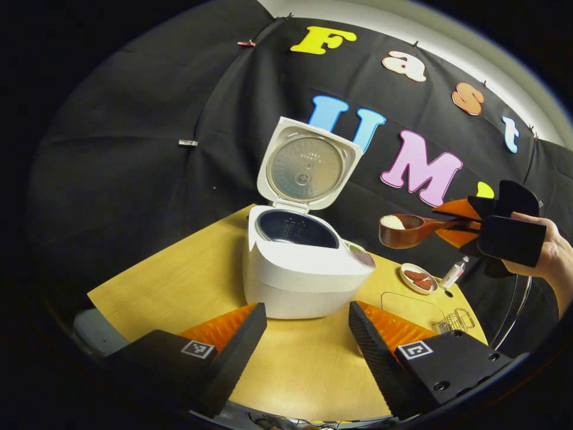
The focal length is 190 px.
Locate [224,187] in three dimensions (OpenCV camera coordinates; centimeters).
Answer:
(-30.4, -15.3, 89.2)

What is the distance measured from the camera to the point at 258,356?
235 millimetres

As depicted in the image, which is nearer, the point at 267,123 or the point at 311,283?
the point at 311,283

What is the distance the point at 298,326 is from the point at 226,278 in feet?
0.65

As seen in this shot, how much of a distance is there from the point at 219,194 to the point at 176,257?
0.56m

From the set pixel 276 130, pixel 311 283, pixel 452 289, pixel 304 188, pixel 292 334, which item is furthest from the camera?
pixel 452 289

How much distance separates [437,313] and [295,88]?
4.013 ft

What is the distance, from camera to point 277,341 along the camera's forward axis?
279 mm

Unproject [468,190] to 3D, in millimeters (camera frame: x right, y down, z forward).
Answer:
(886, -145, 610)

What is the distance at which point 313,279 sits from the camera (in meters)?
0.27

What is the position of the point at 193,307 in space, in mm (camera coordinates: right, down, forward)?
(-181, 195, 290)

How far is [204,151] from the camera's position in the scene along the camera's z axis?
0.82 m

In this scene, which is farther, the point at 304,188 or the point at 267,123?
the point at 267,123

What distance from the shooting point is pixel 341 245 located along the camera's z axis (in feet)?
1.39

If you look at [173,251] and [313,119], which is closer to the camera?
[173,251]

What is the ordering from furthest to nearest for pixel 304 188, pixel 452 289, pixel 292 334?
pixel 452 289, pixel 304 188, pixel 292 334

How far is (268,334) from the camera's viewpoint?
0.29m

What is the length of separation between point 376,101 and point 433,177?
0.47m

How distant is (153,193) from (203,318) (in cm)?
69.6

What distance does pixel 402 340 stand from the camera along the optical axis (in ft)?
0.23

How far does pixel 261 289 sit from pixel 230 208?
0.71m

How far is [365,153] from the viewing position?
0.73 metres

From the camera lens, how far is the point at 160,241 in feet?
2.72
